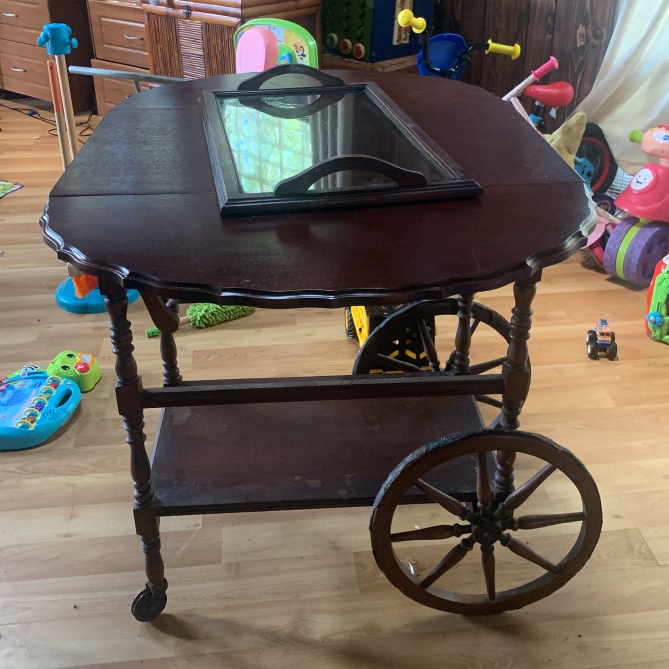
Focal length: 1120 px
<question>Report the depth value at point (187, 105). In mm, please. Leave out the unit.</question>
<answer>2063</answer>
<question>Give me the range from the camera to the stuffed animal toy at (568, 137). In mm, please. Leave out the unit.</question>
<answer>2727</answer>
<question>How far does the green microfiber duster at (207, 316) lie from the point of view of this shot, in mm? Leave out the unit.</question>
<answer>2597</answer>
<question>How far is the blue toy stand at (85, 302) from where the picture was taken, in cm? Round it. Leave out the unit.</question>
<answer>265</answer>
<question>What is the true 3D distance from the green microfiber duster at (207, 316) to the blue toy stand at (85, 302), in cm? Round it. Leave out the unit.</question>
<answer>30</answer>
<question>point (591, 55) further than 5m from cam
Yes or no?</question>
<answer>No</answer>
